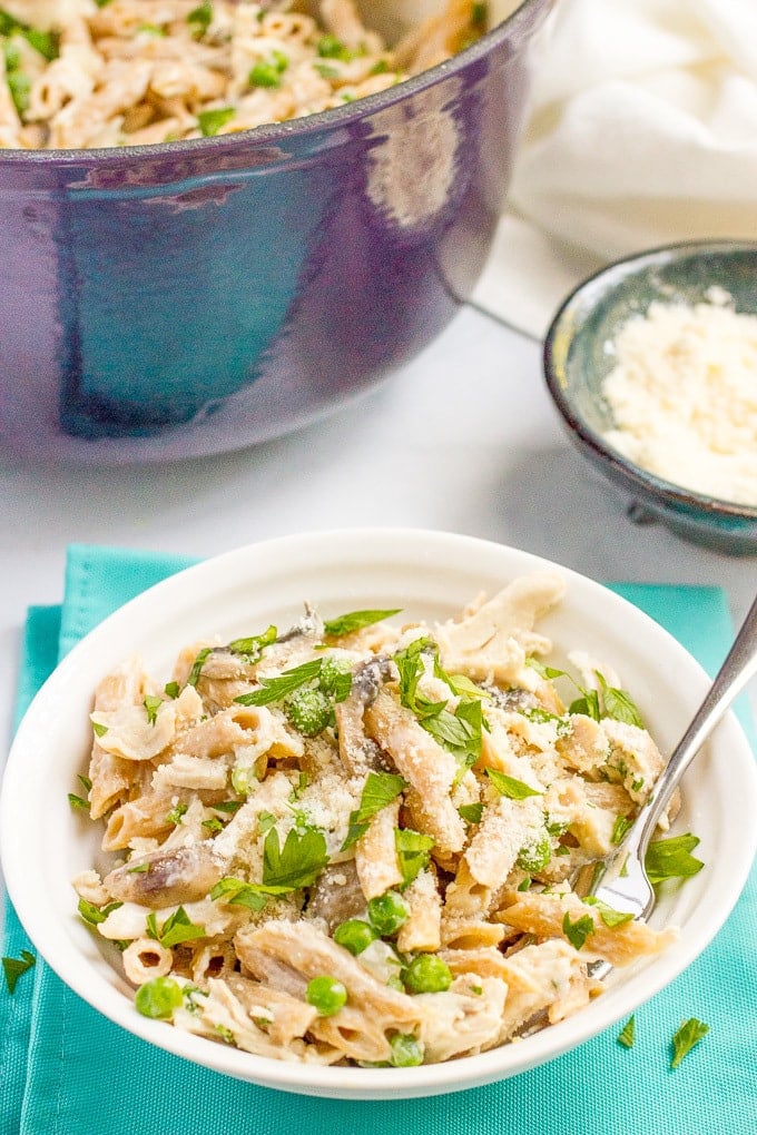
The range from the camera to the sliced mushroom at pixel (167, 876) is 394 mm.
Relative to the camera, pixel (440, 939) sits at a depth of 389 mm.
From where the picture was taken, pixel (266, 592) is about 467 mm away.
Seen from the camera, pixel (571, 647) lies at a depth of 458 mm.
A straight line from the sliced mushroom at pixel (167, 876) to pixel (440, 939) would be 59 mm long.
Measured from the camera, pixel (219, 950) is 396 mm away.
